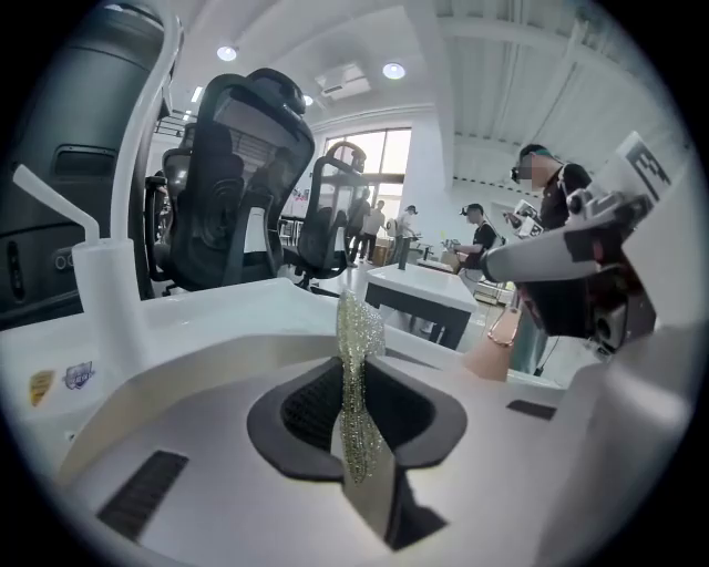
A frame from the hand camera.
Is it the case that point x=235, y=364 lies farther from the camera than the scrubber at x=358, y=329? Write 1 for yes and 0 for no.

1

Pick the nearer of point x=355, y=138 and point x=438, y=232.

point x=438, y=232

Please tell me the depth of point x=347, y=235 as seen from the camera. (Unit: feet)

3.6

